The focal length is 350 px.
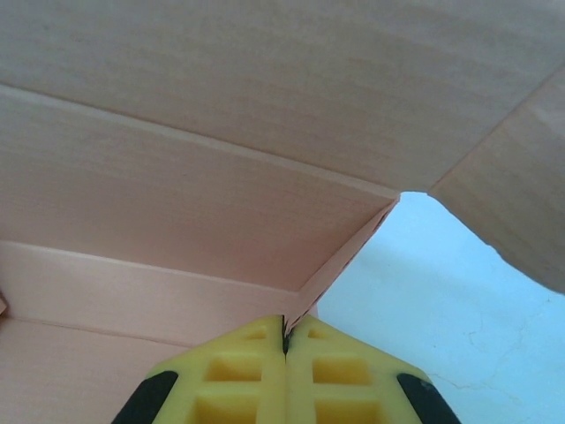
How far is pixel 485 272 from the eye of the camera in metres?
0.232

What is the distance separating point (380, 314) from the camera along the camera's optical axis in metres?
0.197

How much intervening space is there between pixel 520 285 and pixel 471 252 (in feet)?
0.119

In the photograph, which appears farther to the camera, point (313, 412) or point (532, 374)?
point (532, 374)

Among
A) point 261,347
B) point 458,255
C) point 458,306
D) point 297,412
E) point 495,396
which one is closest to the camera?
point 297,412

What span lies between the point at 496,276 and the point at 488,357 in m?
0.062

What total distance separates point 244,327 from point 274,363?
18 millimetres

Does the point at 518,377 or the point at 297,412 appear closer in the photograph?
the point at 297,412

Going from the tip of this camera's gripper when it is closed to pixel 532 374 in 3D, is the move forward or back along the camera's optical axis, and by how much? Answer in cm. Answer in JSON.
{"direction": "forward", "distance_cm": 9.8}

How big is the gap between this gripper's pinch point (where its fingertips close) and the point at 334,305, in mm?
107

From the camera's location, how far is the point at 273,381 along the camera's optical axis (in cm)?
6.1

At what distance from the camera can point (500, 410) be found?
175 millimetres

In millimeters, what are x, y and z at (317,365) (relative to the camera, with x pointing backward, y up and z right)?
(-70, -31, 7)

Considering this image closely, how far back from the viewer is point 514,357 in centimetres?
19.6

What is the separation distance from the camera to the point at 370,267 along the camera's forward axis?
8.55 inches

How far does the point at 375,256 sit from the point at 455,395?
0.085 meters

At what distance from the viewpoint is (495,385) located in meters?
0.183

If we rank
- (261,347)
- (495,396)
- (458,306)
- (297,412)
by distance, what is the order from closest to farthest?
(297,412) < (261,347) < (495,396) < (458,306)

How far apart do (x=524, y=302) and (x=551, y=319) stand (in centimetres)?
1.7

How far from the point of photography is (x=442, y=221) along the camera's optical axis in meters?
0.256

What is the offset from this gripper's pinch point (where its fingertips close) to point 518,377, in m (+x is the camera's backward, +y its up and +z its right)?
(-0.095, -0.057, 0.129)

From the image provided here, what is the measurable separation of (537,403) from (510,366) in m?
0.019

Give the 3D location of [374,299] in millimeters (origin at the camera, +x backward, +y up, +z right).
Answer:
(-203, -51, 55)

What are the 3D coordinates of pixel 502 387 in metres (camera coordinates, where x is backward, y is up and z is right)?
(-0.184, -0.094, 0.119)

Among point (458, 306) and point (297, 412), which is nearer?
point (297, 412)

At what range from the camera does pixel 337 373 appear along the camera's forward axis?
7.2 cm
